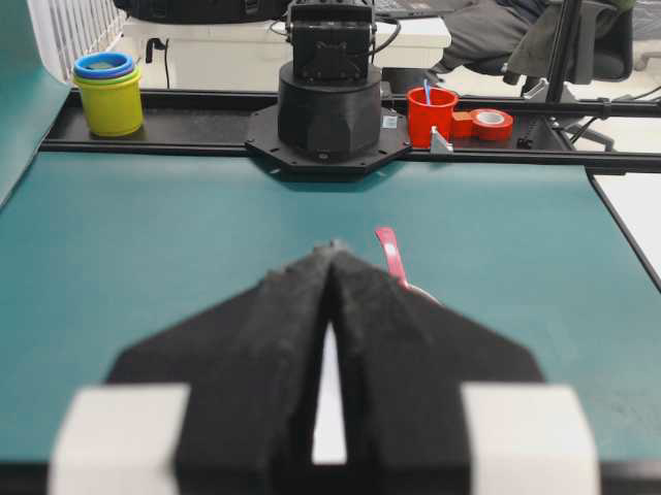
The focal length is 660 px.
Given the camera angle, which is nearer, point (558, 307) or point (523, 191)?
point (558, 307)

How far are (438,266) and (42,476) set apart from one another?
0.555 metres

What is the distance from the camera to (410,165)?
0.761 m

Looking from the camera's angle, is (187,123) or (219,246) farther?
(187,123)

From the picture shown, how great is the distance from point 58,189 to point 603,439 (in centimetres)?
55.4

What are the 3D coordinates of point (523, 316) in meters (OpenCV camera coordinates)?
(0.172, 0.062, 0.554)

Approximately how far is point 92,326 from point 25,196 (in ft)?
0.734

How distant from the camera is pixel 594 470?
61 mm

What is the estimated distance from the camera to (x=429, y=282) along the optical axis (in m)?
0.582

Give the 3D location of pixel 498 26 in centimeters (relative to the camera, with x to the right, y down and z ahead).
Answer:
(56.3, -68.2, 205.7)

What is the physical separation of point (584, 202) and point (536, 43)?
4.137ft

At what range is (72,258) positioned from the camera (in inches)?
22.97

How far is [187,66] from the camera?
1.405 meters

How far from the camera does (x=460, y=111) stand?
90.7cm

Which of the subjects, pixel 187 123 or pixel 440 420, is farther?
pixel 187 123

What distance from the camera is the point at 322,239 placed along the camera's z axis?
2.053ft

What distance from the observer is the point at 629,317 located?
1.849 feet

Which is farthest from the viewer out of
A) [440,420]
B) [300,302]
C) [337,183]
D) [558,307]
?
[337,183]

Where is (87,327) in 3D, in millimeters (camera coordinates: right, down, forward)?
(-181, 66, 514)

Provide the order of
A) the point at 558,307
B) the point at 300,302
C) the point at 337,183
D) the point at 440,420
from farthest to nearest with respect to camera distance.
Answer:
the point at 337,183, the point at 558,307, the point at 300,302, the point at 440,420

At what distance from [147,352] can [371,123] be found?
2.295 feet

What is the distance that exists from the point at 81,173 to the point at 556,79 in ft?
2.371

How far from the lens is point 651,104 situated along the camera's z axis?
3.213 ft
